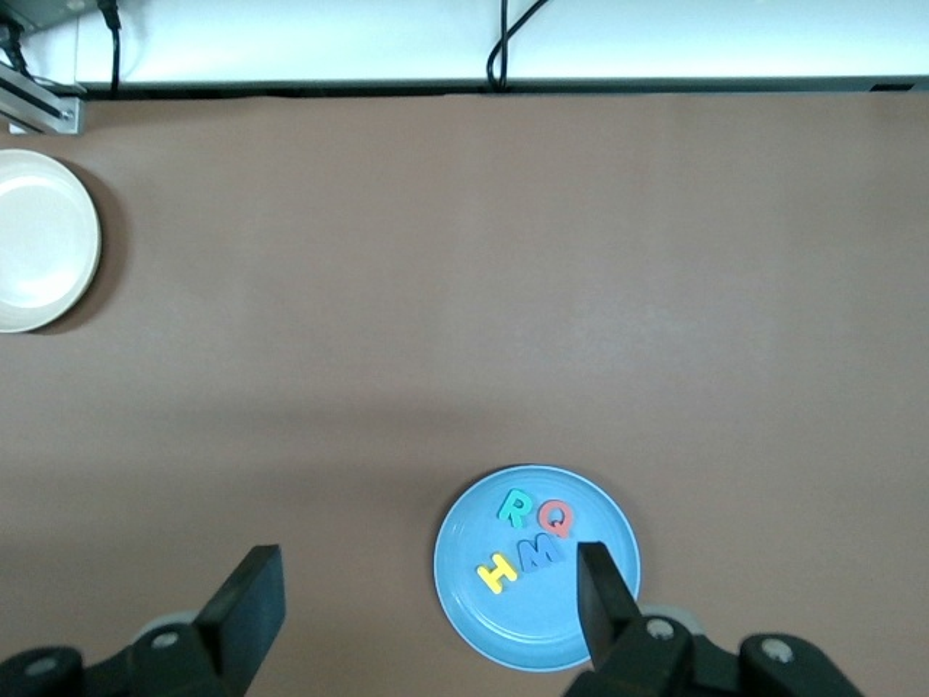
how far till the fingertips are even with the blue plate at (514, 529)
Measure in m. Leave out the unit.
0.378
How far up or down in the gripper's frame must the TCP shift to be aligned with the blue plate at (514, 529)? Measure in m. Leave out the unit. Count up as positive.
-0.163
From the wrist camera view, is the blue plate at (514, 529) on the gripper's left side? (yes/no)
no
